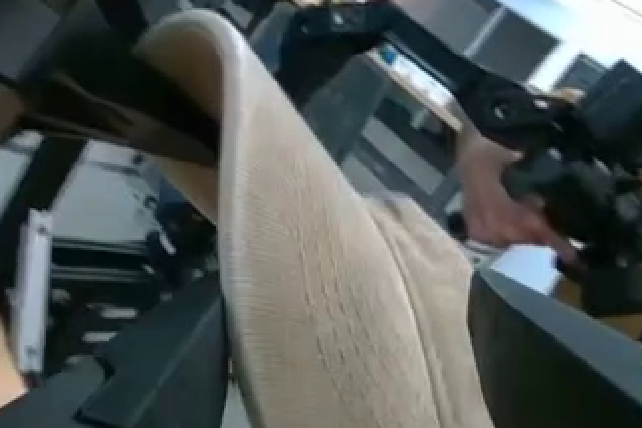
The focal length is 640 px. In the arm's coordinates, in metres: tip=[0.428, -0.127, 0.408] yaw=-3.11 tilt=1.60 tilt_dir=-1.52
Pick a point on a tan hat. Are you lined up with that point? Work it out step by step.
Tan hat: pixel (347, 272)
Going straight down, the gripper lands at: (330, 318)
Offset right in the picture ~ 0.000 m
Offset up in the picture ~ 0.009 m
Picture right, in the arm's axes = (cos(yaw), sin(yaw)) = (cos(-3.11), sin(-3.11)) = (-1.000, -0.032)
Picture up, in the arm's axes = (-sin(yaw), cos(yaw)) = (0.032, -1.000)
Move = offset right * picture right + offset up * picture up = 0.000 * (-1.000, -0.032) + 0.009 * (0.032, -1.000) = (0.000, -0.009) m
Target = tip + move = (0.428, -0.127) + (0.000, -0.009) = (0.428, -0.136) m
Length of the move = sqrt(0.000**2 + (-0.009)**2) = 0.009 m
Lined up (within 0.02 m)? 0.009 < 0.02, so yes
